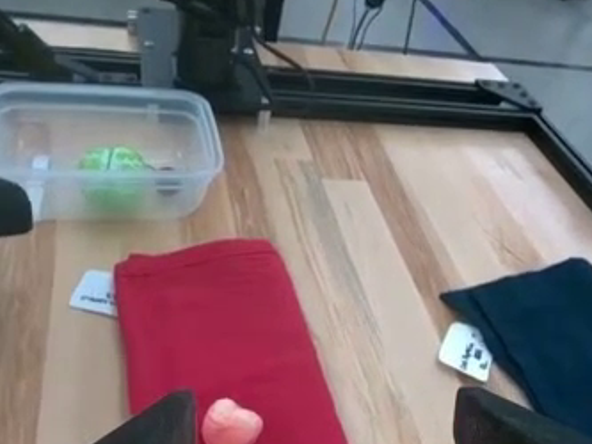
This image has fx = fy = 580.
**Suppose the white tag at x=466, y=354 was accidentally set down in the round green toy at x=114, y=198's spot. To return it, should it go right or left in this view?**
right

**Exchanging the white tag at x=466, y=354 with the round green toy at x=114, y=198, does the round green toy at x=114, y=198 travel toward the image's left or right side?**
right

